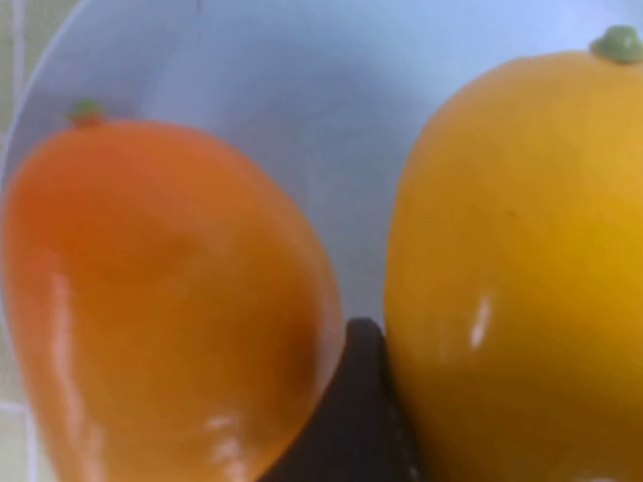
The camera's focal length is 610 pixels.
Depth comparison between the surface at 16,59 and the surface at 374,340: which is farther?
It's the surface at 16,59.
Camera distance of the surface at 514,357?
It's 8.3cm away.
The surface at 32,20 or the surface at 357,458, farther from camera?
The surface at 32,20 is deeper.
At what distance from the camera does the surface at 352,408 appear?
8.2cm.
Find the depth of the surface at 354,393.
Estimated at 8.7cm.
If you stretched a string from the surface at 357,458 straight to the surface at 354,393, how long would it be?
I get 1.9cm.
